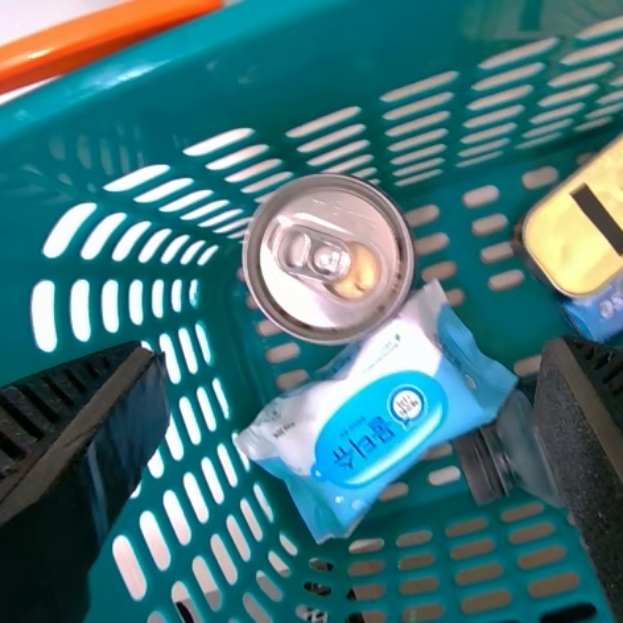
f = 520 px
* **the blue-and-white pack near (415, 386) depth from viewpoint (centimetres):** 27
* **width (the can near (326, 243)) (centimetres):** 5
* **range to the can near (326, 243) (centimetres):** 16
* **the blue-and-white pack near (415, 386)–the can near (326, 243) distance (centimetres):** 13
